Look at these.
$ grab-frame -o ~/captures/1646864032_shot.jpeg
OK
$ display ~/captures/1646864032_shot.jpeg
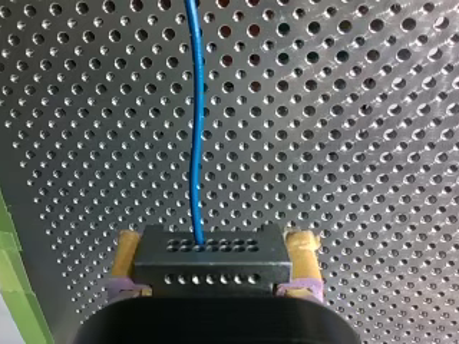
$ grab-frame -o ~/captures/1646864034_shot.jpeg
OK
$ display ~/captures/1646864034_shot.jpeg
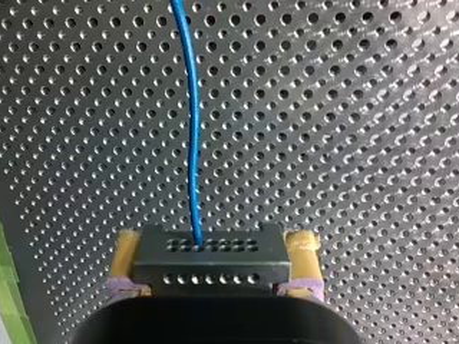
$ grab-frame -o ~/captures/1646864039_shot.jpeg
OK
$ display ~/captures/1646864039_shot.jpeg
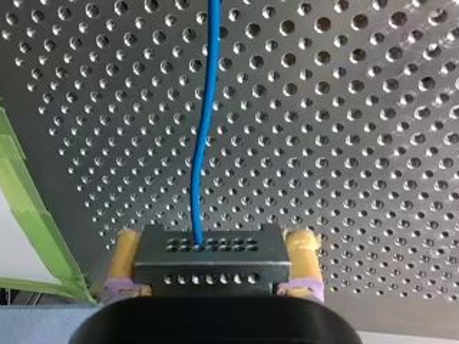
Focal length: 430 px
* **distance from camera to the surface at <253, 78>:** 28.3 cm.
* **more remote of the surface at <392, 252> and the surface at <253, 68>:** The surface at <392, 252>.
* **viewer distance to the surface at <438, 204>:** 32.7 cm.
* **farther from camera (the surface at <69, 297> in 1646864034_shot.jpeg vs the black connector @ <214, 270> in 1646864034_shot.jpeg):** The surface at <69, 297> in 1646864034_shot.jpeg.
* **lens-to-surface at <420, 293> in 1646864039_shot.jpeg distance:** 39.1 cm.
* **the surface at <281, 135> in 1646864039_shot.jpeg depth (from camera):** 30.7 cm.
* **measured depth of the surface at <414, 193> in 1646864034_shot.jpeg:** 40.4 cm.
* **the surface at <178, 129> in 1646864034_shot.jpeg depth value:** 40.3 cm.
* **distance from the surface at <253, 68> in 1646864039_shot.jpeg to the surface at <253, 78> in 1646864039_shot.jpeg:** 0.7 cm.
